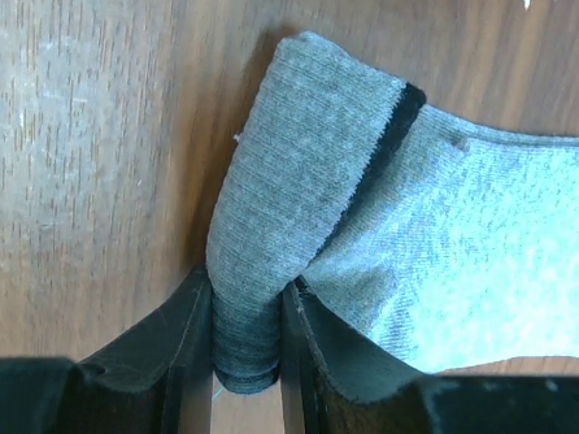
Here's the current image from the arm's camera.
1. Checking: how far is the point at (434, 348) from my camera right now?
171 mm.
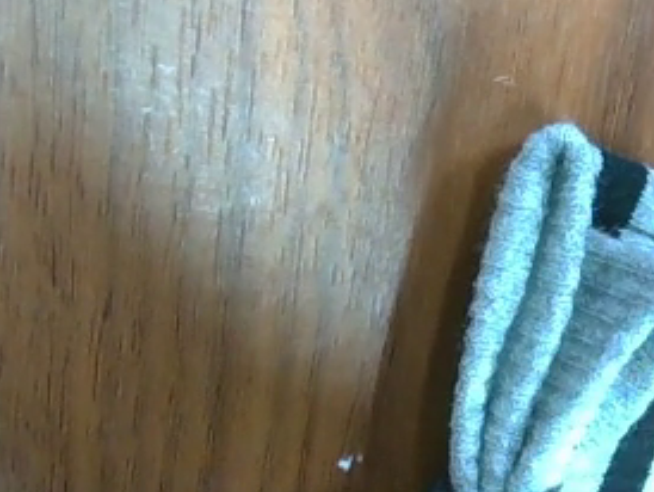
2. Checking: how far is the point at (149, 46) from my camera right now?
119 mm.
